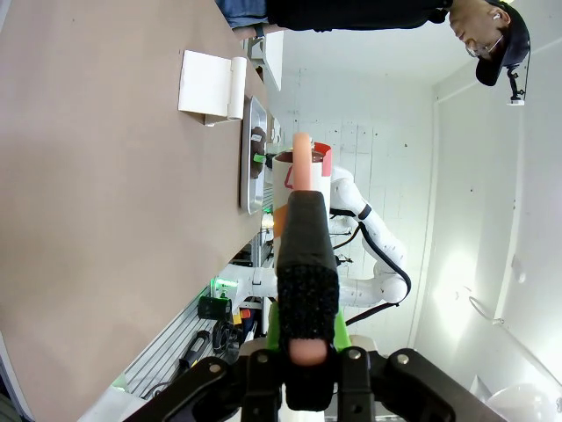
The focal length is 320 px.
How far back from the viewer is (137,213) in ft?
1.220

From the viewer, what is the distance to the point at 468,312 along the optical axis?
8.298ft

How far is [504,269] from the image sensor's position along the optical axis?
2052 millimetres

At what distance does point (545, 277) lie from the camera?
154.1cm

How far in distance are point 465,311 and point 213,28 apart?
304.7 centimetres

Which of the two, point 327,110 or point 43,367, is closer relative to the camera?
point 43,367

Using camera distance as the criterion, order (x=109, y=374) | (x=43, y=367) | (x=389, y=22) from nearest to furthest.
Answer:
(x=43, y=367) < (x=109, y=374) < (x=389, y=22)

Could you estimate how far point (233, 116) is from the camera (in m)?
0.506

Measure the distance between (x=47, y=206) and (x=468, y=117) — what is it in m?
3.479

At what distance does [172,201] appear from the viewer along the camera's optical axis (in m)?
0.479

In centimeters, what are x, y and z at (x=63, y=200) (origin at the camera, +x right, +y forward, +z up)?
(-19.3, 23.7, 1.4)

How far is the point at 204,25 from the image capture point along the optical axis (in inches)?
20.36

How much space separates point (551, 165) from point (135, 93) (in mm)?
2316

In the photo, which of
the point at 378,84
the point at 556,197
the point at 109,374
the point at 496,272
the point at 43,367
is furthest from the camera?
the point at 378,84

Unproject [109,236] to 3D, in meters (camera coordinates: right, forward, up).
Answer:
(-0.186, 0.313, -0.022)

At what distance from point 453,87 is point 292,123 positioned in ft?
6.722

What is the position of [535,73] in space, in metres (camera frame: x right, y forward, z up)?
(1.861, 1.624, 1.042)

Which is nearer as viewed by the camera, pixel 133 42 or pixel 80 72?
pixel 80 72

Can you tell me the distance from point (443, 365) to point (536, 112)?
2584mm

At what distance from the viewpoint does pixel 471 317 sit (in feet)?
8.066

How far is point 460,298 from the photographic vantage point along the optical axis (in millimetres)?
2729

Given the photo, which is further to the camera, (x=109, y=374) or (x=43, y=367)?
(x=109, y=374)

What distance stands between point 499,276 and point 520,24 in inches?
85.20
